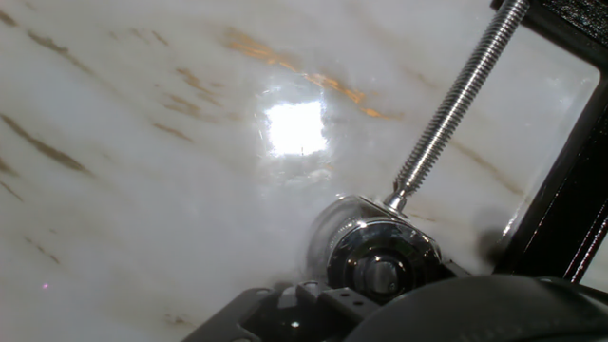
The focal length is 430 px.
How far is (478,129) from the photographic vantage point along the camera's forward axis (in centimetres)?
28.6

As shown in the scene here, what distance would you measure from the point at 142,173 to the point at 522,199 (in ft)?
0.82

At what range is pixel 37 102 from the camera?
0.29 m

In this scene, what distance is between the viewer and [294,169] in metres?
0.29

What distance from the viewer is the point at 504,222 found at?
0.933 feet

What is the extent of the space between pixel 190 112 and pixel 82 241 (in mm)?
111

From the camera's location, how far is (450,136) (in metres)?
0.28

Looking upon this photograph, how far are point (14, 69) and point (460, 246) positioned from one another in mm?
319

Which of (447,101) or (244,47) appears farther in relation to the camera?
(244,47)

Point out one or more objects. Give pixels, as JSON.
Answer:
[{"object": "shiny silvery lid", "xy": [381, 263]}]

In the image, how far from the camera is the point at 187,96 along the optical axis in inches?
11.31

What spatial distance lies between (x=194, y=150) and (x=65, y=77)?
9.9 cm

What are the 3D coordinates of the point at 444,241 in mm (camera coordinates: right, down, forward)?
(89, 46, 284)

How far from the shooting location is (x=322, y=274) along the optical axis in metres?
0.28

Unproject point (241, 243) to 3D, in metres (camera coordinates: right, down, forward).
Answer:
(-0.045, 0.047, 0.284)

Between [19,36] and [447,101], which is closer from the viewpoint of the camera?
[447,101]

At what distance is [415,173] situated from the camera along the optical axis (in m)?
0.27
